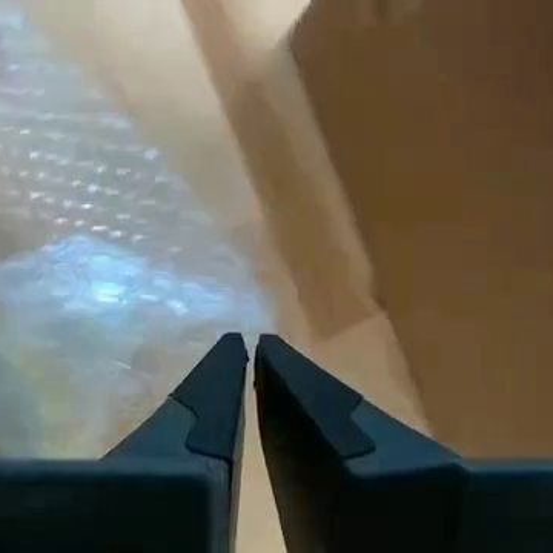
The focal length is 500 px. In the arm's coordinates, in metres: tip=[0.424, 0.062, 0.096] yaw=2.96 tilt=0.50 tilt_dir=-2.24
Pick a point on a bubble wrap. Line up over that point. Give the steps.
Bubble wrap: at (115, 245)
Going straight down, the gripper lands at: (177, 341)
Error right in the picture ≈ -0.027 m
Error up in the picture ≈ 0.041 m
Picture right, in the arm's axes = (cos(yaw), sin(yaw)) = (cos(2.96), sin(2.96)) = (-0.984, 0.181)
Picture up, in the arm's axes = (-sin(yaw), cos(yaw)) = (-0.181, -0.984)
Move = error right × picture right + error up × picture up = -0.027 × (-0.984, 0.181) + 0.041 × (-0.181, -0.984) = (0.019, -0.045) m
Goal = tip + move = (0.424, 0.062) + (0.019, -0.045) = (0.443, 0.017) m
Distance to move = √(0.019² + (-0.045)²) = 0.049 m
Lined up to begin with (within 0.02 m)? 0.049 ≥ 0.02, so no
